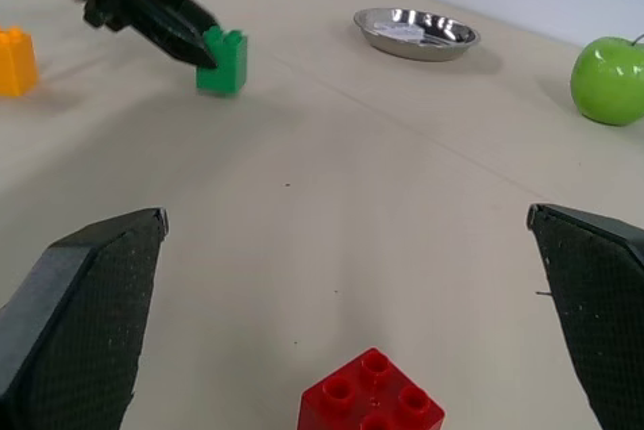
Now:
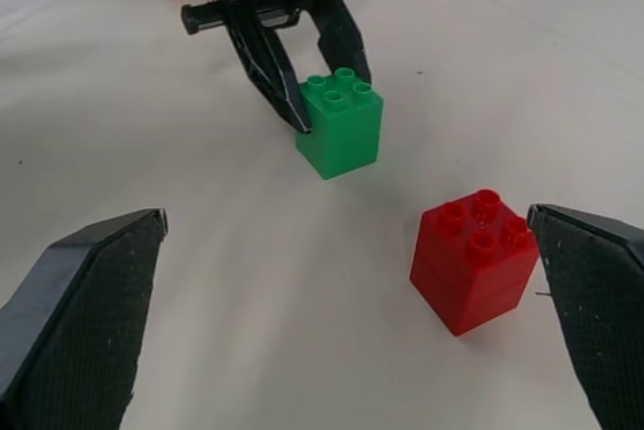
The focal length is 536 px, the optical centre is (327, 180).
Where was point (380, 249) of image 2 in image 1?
[254, 424]
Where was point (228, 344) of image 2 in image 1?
out of view
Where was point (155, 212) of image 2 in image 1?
on the gripper
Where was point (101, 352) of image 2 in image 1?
on the gripper
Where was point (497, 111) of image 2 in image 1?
[371, 226]
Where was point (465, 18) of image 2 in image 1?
[328, 120]
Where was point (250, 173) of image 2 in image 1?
hidden
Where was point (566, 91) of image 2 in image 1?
[436, 197]
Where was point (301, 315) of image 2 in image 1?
out of view
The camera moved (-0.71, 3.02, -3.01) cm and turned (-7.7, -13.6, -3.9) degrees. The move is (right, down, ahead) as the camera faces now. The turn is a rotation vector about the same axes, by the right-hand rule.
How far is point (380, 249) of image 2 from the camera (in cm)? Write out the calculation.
Same point in image 1: (254, 424)
Lens distortion: small
Corrected for the turn = (254, 424) rotated by (7.7, 13.6, 3.9) degrees = (369, 339)
Parallax in y = 339 − 249 = 90 px
Pixels from centre = 339 − 180 = 159 px
Depth = (focal length × move down − pixels from centre × move ahead) ÷ parallax = (536 × 3.02 − 159 × (-3.01)) ÷ 90 = (1618.72 − (-478.59)) ÷ 90 = 2097.31 ÷ 90 = 23.3 cm
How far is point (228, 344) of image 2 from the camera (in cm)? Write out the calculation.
Same point in image 1: out of view, so can't triangulate
Depth by eye ≈ 19.3 cm
